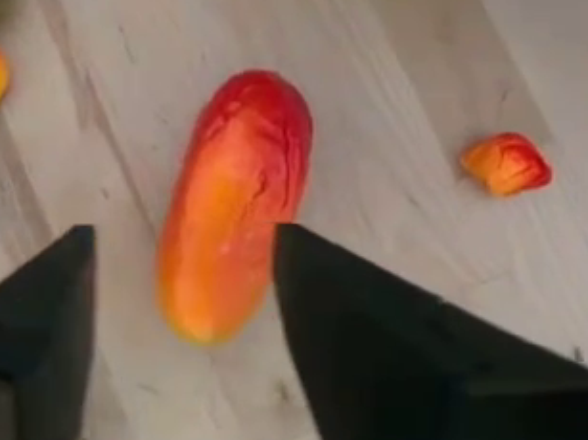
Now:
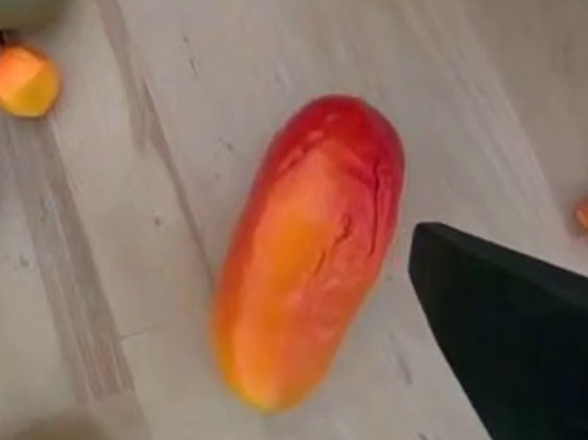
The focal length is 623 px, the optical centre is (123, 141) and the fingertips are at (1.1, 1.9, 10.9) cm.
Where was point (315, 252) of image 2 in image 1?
[239, 205]
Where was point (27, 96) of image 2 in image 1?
out of view
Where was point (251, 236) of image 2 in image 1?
[185, 196]
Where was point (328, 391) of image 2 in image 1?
[259, 323]
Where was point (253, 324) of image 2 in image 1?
[190, 272]
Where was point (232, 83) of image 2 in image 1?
[164, 64]
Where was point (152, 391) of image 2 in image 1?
[110, 341]
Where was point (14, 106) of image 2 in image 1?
out of view
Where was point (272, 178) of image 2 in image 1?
[200, 145]
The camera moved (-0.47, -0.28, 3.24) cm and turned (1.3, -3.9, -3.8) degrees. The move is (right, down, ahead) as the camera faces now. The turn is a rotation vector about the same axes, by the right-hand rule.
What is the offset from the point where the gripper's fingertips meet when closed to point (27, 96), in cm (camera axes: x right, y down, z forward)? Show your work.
Same point in image 1: out of view, so can't triangulate
Depth by eye ~ 26.4 cm
Right of the camera = (x - centre x) * depth / focal length = (27 - 123) * 26.4 / 623 = -4.1 cm
Down from the camera = (y - centre y) * depth / focal length = (96 - 141) * 26.4 / 623 = -1.9 cm
Offset = (right, down, depth) - fingertips = (-4.1, -1.9, 26.4) - (1.1, 1.9, 10.9) = (-5.2, -3.8, 15.5) cm
Is that point where the fingertips would close? no
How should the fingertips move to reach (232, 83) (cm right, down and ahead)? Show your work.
Same point in image 1: (164, 64)
Lens distortion: small
Without the rotation = (164, 64) rotated by (-1.3, 3.9, 3.8) degrees = (211, 82)
Shift in x = 211 - 232 = -21 px
Pixels from centre = 211 - 123 = 88 px
Depth = (focal length * move right - pixels from centre * move ahead) / shift = (623 * (-0.47) - 88 * 3.24) / (-21) = (-292.81 - 285.12) / (-21) = -577.93 / (-21) = 27.5 cm
Right of the camera = (x - centre x) * depth / focal length = (232 - 123) * 27.5 / 623 = 4.8 cm
Down from the camera = (y - centre y) * depth / focal length = (83 - 141) * 27.5 / 623 = -2.6 cm
Offset = (right, down, depth) - fingertips = (4.8, -2.6, 27.5) - (1.1, 1.9, 10.9) = (3.7, -4.5, 16.6) cm
Is that point where the fingertips would close? no
